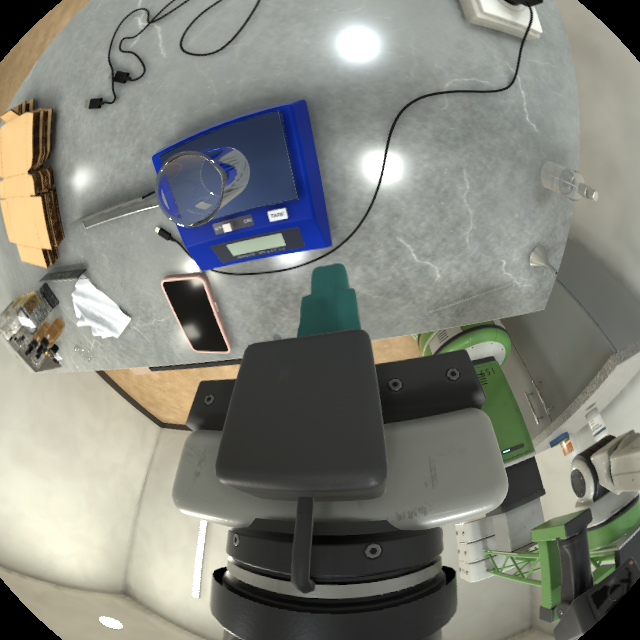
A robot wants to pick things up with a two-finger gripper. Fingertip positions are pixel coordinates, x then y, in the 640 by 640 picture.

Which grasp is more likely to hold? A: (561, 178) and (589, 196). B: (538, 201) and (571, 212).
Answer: A

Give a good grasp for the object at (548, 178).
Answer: [[567, 205], [582, 164]]

